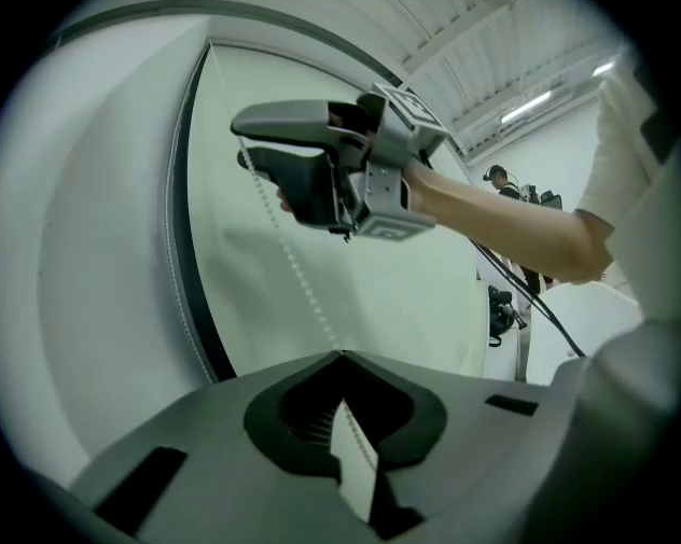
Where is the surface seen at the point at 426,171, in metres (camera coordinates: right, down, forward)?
(0.083, -0.097, 0.132)

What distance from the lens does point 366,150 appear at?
0.358 ft

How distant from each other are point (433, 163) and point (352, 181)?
54.15 inches

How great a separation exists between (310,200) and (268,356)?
25.9 centimetres

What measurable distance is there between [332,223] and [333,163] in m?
0.059

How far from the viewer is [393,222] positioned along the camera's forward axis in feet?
0.406

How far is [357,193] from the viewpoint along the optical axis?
0.111 meters

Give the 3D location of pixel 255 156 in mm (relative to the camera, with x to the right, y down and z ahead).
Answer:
(-81, -112, 126)

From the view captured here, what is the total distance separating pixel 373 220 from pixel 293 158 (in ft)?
0.330

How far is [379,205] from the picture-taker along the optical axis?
111 mm

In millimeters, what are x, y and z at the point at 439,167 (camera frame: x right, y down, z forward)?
(748, -792, 993)

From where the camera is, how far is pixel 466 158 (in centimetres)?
230.5

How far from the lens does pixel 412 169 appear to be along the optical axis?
0.124 metres

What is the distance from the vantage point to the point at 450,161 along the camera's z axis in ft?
3.042

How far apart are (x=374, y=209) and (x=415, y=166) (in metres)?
0.070

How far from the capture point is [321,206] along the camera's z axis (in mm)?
154

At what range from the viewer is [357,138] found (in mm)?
103
